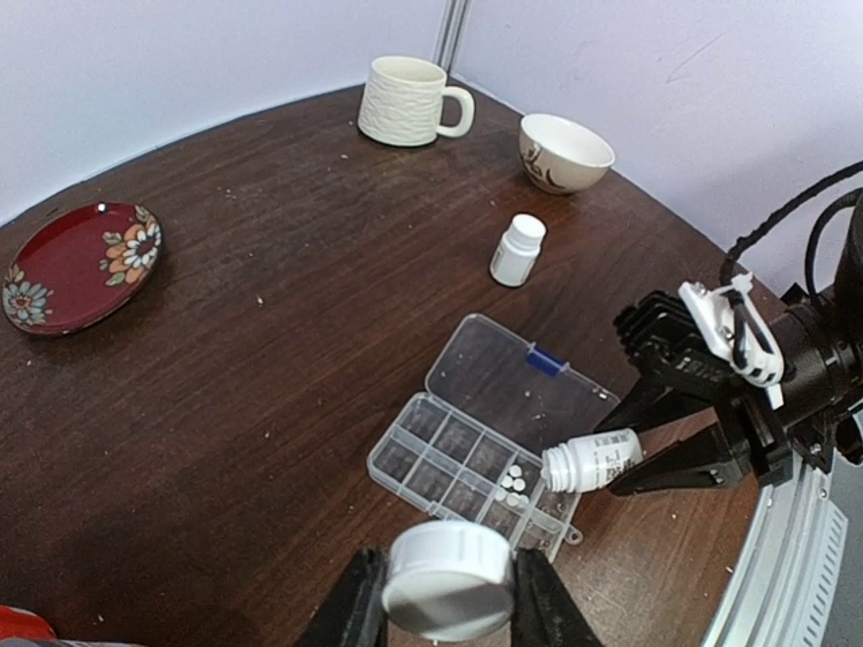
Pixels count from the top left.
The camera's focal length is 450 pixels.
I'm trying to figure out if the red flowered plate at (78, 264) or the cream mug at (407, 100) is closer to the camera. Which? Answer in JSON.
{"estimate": "red flowered plate"}

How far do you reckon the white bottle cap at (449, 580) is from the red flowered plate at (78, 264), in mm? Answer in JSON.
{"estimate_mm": 402}

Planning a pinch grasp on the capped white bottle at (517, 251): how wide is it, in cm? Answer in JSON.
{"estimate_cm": 3.4}

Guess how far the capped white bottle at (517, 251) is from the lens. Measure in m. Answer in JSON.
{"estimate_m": 0.366}

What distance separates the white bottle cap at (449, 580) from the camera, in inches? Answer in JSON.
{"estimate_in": 3.1}

